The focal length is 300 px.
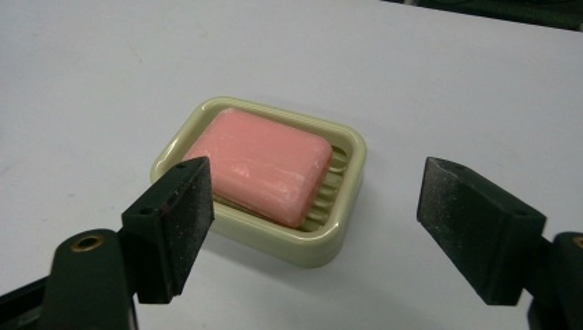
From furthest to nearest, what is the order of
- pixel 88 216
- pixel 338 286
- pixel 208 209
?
pixel 88 216, pixel 338 286, pixel 208 209

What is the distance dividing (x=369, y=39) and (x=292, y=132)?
0.177 m

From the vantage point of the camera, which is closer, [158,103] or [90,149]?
[90,149]

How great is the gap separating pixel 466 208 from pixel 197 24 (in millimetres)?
338

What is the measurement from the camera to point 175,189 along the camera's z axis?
0.252ft

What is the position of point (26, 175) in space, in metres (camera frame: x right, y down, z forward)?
(-0.205, 0.008, 0.230)

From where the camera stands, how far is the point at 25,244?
0.198m

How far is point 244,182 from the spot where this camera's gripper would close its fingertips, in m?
0.060

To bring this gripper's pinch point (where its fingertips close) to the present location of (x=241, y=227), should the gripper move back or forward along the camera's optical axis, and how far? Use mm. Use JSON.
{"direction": "forward", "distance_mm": 50}

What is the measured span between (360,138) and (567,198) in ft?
0.455

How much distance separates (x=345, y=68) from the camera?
27.4 centimetres

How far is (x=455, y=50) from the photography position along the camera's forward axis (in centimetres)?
27.8

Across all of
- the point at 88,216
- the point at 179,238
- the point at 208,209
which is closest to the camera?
the point at 179,238

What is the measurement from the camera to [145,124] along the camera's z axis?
0.826 ft

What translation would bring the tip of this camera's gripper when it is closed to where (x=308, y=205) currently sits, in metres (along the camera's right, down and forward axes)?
(0.001, 0.015, 0.048)

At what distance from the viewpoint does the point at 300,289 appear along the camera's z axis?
171mm

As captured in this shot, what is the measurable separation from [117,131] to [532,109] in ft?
1.103

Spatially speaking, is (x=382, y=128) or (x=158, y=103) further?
(x=158, y=103)

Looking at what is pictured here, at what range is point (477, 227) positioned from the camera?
7.6cm

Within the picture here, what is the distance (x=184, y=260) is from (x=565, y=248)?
0.087 meters

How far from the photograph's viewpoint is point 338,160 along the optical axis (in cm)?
20.0

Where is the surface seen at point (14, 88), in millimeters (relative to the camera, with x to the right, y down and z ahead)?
(-271, -74, 291)

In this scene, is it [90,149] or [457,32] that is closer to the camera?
[90,149]

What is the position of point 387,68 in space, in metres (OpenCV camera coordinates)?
(0.087, -0.087, 0.270)

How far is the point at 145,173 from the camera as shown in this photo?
0.223 meters

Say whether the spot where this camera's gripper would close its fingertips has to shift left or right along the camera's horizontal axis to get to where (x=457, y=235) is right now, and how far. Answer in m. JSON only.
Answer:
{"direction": "right", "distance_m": 0.038}

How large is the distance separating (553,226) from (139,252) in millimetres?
225
